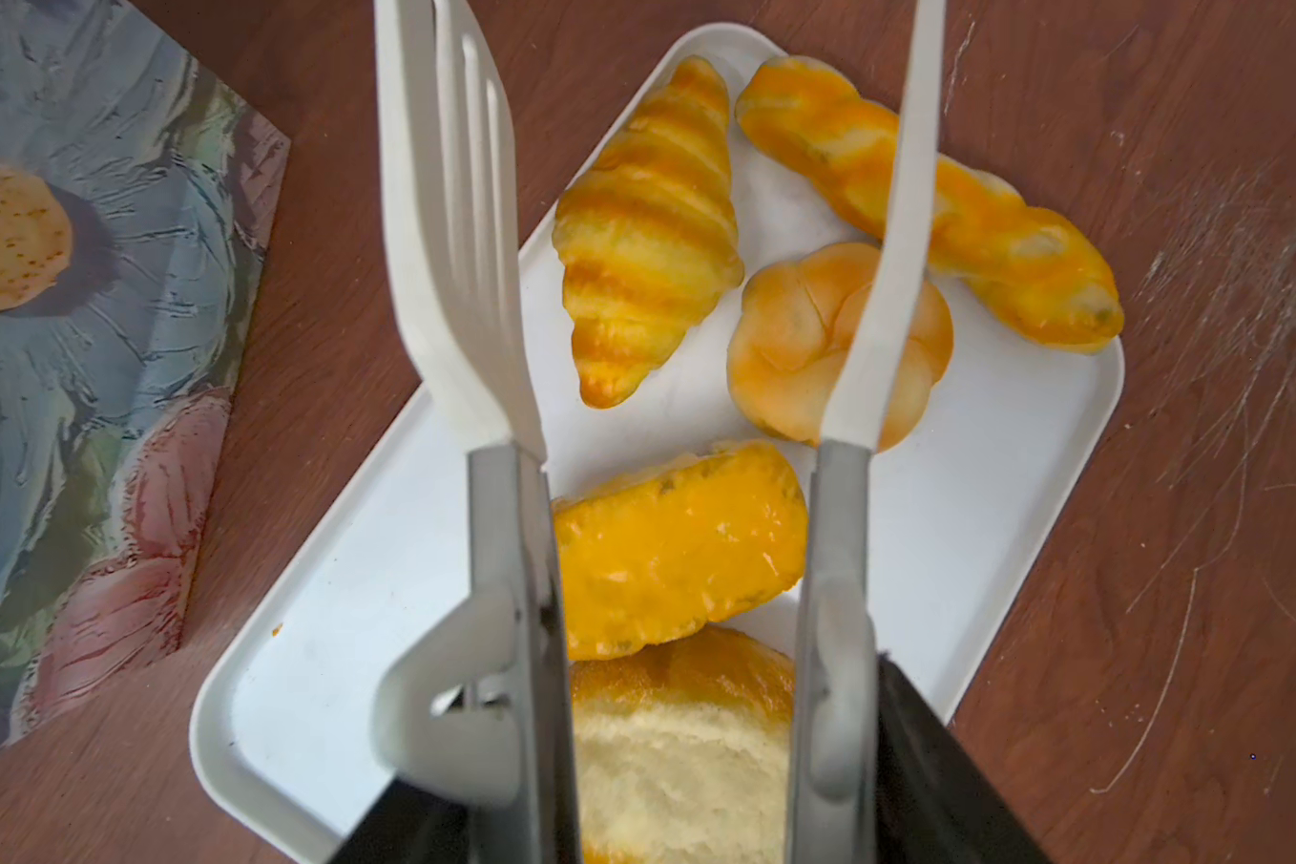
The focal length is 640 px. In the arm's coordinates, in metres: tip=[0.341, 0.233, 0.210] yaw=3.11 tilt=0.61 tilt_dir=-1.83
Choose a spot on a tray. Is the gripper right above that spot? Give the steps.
Tray: pixel (994, 470)
Where the gripper would land: (631, 535)
Gap right in the image ≈ 0.178 m
Gap up in the image ≈ 0.020 m
Image right, in the arm's axes = (cos(yaw), sin(yaw)) = (cos(3.11), sin(3.11)) = (-1.000, 0.032)
Image up, in the arm's axes = (-sin(yaw), cos(yaw)) = (-0.032, -1.000)
Move = gap right × image right + gap up × image up = 0.178 × (-1.000, 0.032) + 0.020 × (-0.032, -1.000) = (-0.179, -0.014) m
New position = tip + move = (0.341, 0.233) + (-0.179, -0.014) = (0.162, 0.219) m
Length of the move = √((-0.179)² + (-0.014)²) = 0.180 m
Lined up (within 0.02 m)? 0.180 ≥ 0.02, so no
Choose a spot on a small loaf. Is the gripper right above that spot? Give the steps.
Small loaf: pixel (677, 549)
Where the gripper would land: (631, 535)
Gap right in the image ≈ 0.017 m
Gap up in the image ≈ -0.005 m
Image right, in the arm's axes = (cos(yaw), sin(yaw)) = (cos(3.11), sin(3.11)) = (-1.000, 0.032)
Image up, in the arm's axes = (-sin(yaw), cos(yaw)) = (-0.032, -1.000)
Move = gap right × image right + gap up × image up = 0.017 × (-1.000, 0.032) + (-0.005) × (-0.032, -1.000) = (-0.017, 0.006) m
New position = tip + move = (0.341, 0.233) + (-0.017, 0.006) = (0.324, 0.239) m
Length of the move = √((-0.017)² + 0.006²) = 0.018 m
Lined up (within 0.02 m)? 0.018 < 0.02, so yes
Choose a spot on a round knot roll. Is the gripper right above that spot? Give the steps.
Round knot roll: pixel (786, 341)
Where the gripper would land: (631, 535)
Gap right in the image ≈ 0.064 m
Gap up in the image ≈ 0.071 m
Image right, in the arm's axes = (cos(yaw), sin(yaw)) = (cos(3.11), sin(3.11)) = (-1.000, 0.032)
Image up, in the arm's axes = (-sin(yaw), cos(yaw)) = (-0.032, -1.000)
Move = gap right × image right + gap up × image up = 0.064 × (-1.000, 0.032) + 0.071 × (-0.032, -1.000) = (-0.066, -0.069) m
New position = tip + move = (0.341, 0.233) + (-0.066, -0.069) = (0.275, 0.164) m
Length of the move = √((-0.066)² + (-0.069)²) = 0.095 m
Lined up (within 0.02 m)? 0.095 ≥ 0.02, so no
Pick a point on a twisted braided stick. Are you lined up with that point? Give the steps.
Twisted braided stick: pixel (1006, 241)
Where the gripper would land: (631, 535)
Gap right in the image ≈ 0.161 m
Gap up in the image ≈ 0.114 m
Image right, in the arm's axes = (cos(yaw), sin(yaw)) = (cos(3.11), sin(3.11)) = (-1.000, 0.032)
Image up, in the arm's axes = (-sin(yaw), cos(yaw)) = (-0.032, -1.000)
Move = gap right × image right + gap up × image up = 0.161 × (-1.000, 0.032) + 0.114 × (-0.032, -1.000) = (-0.165, -0.109) m
New position = tip + move = (0.341, 0.233) + (-0.165, -0.109) = (0.176, 0.124) m
Length of the move = √((-0.165)² + (-0.109)²) = 0.198 m
Lined up (within 0.02 m)? 0.198 ≥ 0.02, so no
